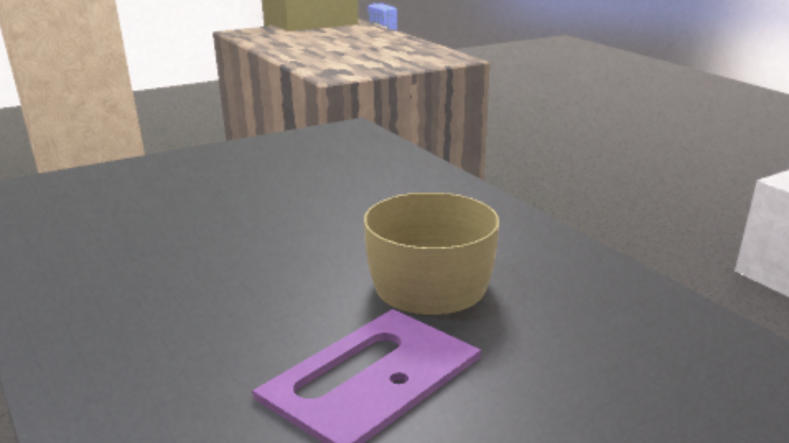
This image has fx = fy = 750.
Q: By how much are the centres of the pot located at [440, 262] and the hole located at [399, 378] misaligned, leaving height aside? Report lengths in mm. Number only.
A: 174
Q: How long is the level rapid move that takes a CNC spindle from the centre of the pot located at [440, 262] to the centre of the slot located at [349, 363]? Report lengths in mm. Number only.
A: 166
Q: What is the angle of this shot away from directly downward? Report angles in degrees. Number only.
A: 65
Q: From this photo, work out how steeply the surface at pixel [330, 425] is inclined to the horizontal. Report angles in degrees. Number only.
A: 1
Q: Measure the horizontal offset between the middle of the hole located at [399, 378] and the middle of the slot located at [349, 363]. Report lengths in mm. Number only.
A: 47
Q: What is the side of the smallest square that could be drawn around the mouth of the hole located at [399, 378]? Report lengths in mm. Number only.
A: 16
